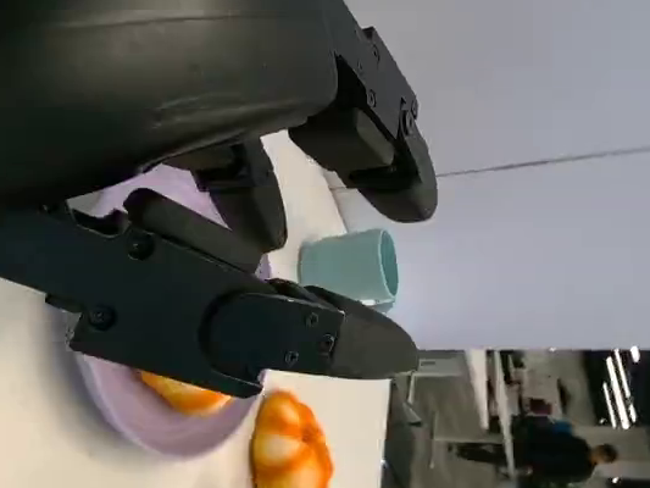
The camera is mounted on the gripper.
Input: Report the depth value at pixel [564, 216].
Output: Around 0.591 metres.
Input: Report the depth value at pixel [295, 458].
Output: Around 0.408 metres.
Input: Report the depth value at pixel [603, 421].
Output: Around 4.137 metres.
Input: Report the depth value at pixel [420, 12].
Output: Around 0.465 metres.
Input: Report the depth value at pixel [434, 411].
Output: Around 4.095 metres.
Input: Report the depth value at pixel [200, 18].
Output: Around 0.064 metres.
